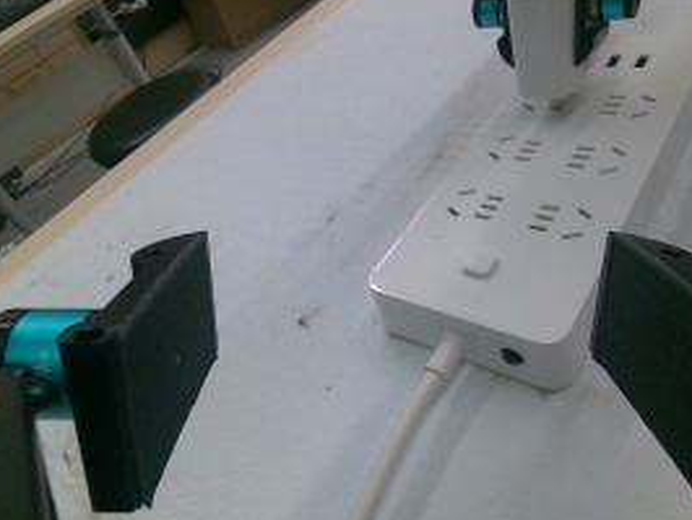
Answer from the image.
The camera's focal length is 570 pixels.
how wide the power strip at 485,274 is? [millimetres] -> 90
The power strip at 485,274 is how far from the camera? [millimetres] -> 222
